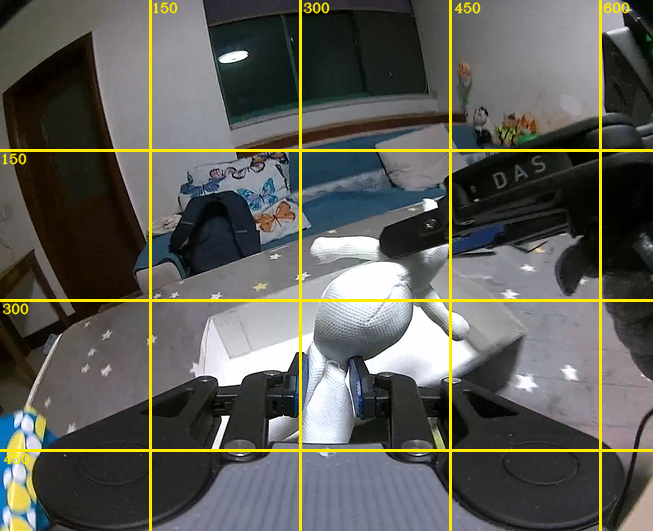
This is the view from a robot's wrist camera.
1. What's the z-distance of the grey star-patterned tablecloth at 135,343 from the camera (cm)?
Measured from the camera, the grey star-patterned tablecloth at 135,343 is 44.2 cm away.
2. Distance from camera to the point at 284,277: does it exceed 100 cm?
No
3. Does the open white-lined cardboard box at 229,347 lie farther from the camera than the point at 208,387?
Yes
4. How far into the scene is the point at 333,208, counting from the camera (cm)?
Along the camera's viewing axis, the point at 333,208 is 174.5 cm out.
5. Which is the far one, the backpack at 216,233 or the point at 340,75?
In this photo, of the backpack at 216,233 and the point at 340,75, the more distant one is the point at 340,75.
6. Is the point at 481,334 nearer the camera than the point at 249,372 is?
Yes
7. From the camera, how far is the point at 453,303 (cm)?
The point at 453,303 sits 33.9 cm from the camera.
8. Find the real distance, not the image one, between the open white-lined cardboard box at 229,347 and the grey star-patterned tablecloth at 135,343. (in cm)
Measured in 3D, the distance from the open white-lined cardboard box at 229,347 to the grey star-patterned tablecloth at 135,343 is 22.6 cm.
